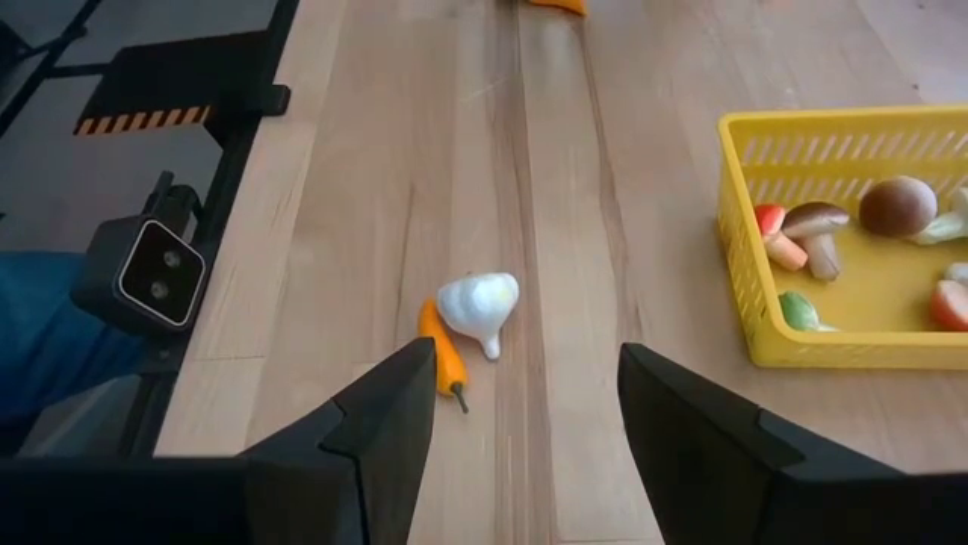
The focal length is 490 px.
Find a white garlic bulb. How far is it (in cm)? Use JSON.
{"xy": [477, 308], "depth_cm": 21.5}
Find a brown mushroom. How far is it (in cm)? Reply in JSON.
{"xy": [896, 205], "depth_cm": 22.4}
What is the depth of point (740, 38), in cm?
33.4
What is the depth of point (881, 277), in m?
0.232
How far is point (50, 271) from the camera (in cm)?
60.4
